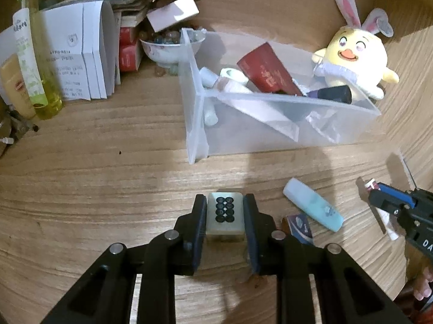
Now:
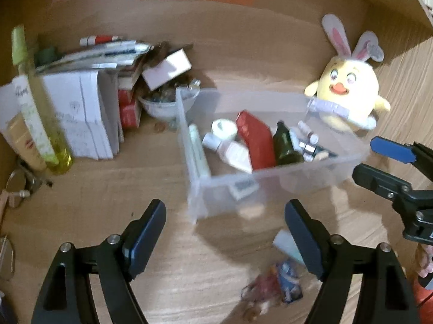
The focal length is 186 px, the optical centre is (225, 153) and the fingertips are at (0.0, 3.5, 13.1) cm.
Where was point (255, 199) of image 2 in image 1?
[264, 138]
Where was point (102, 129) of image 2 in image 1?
[98, 62]
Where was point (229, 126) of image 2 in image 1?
[238, 75]
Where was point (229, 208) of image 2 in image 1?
[233, 148]
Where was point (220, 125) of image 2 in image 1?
[229, 72]
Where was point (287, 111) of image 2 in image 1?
[293, 72]
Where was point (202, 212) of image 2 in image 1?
[203, 148]
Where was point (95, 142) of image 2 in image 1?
[89, 79]
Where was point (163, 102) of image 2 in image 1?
[166, 43]
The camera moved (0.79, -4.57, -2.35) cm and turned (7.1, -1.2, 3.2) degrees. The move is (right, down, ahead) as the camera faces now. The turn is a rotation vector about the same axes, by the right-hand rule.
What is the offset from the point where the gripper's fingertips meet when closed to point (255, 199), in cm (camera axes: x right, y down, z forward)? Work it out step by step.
Match in image 1: (264, 138)
Lens distortion: small
With the camera's turn undone = (264, 138) rotated by (-7.1, 1.2, -3.2) degrees = (268, 159)
Parallax in y = 159 - 199 = -40 px
Pixels from centre = 159 - 153 = 6 px
Depth = (focal length · move down - pixels from centre · move ahead) / parallax = (186 · (-4.57) - 6 · (-2.35)) / (-40) = (-850.02 - (-14.1)) / (-40) = -835.92 / (-40) = 20.9 cm
Right of the camera ≈ 3.5 cm
Down from the camera ≈ 5.3 cm
From the fingertips = (right, down, depth) - fingertips = (3.5, 5.3, 20.9) - (0.0, 3.5, 13.1) = (3.5, 1.8, 7.8) cm
Would the fingertips close on that exact spot? no
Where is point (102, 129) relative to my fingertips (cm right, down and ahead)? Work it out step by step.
Match in image 1: (98, 62)
Lens distortion: too large to triangulate
Depth by eye ≈ 19.4 cm
Right of the camera ≈ -15.4 cm
Down from the camera ≈ -3.0 cm
From the fingertips = (right, down, depth) - fingertips = (-15.4, -3.0, 19.4) - (0.0, 3.5, 13.1) = (-15.4, -6.5, 6.3) cm
Would the fingertips close on that exact spot? no
